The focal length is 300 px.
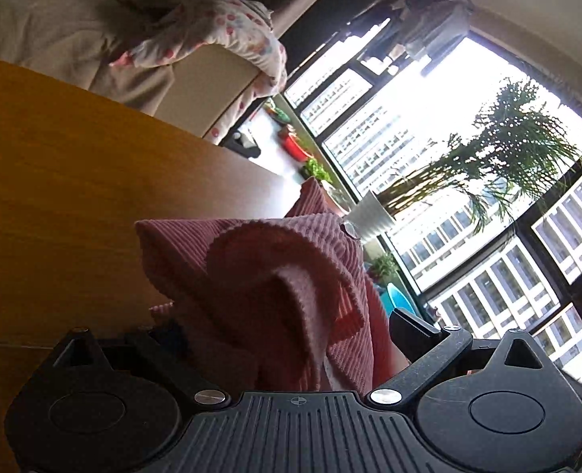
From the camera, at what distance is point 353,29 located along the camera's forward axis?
2.10 meters

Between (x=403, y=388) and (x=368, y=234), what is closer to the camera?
(x=403, y=388)

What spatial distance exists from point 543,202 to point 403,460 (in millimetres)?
2270

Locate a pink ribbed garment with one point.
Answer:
(256, 262)

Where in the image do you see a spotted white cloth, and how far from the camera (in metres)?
[224, 26], 0.598 metres

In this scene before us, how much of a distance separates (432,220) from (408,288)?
54.9cm

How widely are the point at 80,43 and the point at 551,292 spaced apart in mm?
2611

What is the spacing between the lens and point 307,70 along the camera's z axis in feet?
11.87

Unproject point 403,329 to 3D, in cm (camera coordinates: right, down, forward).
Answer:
(4.8, 4.0, 11.8)

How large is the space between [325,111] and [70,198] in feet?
11.24

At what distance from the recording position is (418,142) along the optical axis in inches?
93.15

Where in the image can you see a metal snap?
(350, 230)

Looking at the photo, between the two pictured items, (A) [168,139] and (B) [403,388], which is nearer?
(B) [403,388]

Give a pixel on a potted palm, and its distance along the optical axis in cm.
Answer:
(496, 154), 166.2 cm

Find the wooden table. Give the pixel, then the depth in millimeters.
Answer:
(56, 174), 160 millimeters

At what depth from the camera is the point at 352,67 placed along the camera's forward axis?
3.06 meters

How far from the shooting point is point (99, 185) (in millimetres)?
189

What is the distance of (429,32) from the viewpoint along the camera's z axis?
1.66 metres

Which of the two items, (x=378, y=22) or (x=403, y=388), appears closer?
(x=403, y=388)

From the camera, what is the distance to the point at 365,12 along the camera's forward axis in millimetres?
1982

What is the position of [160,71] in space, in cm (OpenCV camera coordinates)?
(-34.3, -43.2, 64.6)

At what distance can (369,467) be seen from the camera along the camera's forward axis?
0.04 metres
